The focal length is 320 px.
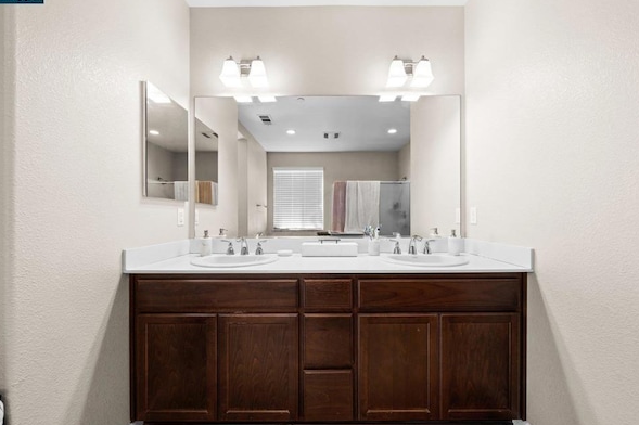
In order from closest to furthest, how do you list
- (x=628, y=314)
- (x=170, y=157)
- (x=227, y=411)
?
(x=628, y=314)
(x=227, y=411)
(x=170, y=157)

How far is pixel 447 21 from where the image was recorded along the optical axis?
2278mm

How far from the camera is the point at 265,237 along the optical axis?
2323 mm

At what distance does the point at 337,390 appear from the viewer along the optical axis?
1.62m

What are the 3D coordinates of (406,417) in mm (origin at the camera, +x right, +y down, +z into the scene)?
(440, 1039, 1610)

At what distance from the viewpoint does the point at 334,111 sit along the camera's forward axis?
2.32m

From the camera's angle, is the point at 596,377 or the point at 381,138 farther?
the point at 381,138

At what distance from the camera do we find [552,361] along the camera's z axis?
56.3 inches

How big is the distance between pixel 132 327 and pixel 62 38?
51.3 inches

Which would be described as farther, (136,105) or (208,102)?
(208,102)

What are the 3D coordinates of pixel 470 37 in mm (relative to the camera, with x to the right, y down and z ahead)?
(1021, -1184, 2194)

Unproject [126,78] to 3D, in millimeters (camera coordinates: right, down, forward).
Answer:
(-963, -668, 1637)

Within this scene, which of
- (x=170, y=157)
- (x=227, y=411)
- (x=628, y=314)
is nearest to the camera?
(x=628, y=314)

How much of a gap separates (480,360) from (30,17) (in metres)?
2.35

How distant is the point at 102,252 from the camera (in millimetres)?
1445

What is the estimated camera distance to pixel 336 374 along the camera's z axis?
1.62 metres

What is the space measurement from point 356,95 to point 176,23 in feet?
4.14

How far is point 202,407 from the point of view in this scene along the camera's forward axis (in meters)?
1.62

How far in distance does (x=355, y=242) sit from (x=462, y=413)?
1.15 meters

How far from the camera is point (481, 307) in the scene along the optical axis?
1640mm

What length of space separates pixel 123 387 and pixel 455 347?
5.44 ft

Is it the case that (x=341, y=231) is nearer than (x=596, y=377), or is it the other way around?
(x=596, y=377)

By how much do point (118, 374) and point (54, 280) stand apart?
0.63 m
